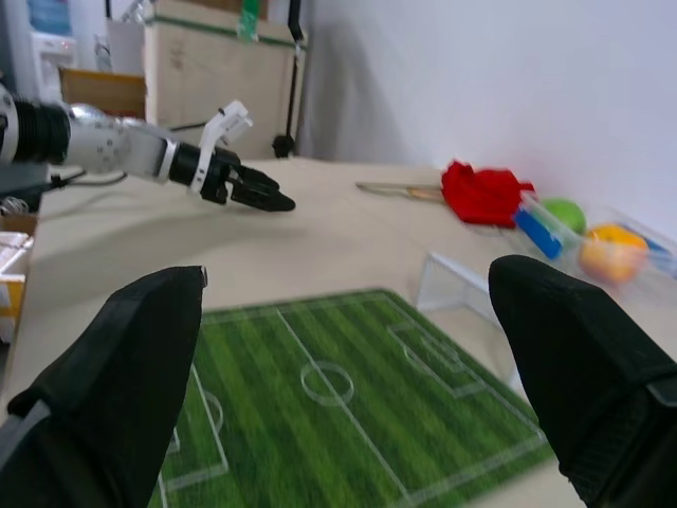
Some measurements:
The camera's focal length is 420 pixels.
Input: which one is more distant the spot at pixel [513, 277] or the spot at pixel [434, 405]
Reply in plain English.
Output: Of the spot at pixel [513, 277] and the spot at pixel [434, 405], the one with the larger depth is the spot at pixel [434, 405].
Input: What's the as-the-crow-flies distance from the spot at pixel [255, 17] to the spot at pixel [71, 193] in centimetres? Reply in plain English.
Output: Straight-line distance, the spot at pixel [255, 17] to the spot at pixel [71, 193]: 88.4 cm.
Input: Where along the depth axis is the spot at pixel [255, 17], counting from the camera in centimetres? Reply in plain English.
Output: The estimated depth of the spot at pixel [255, 17] from the camera is 117.3 cm.
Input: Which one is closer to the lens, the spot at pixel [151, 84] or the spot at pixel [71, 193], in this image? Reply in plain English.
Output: Depth-wise, of the spot at pixel [151, 84] and the spot at pixel [71, 193], the nearer is the spot at pixel [71, 193].
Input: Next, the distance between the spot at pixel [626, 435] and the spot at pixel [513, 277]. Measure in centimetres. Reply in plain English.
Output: The direct distance between the spot at pixel [626, 435] and the spot at pixel [513, 277] works out to 3.6 cm.
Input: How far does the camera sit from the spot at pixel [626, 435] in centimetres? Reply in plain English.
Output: The depth of the spot at pixel [626, 435] is 6.1 cm.
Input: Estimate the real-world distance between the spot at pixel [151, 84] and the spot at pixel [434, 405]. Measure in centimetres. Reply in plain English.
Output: distance from the spot at pixel [151, 84] to the spot at pixel [434, 405] is roughly 118.8 cm
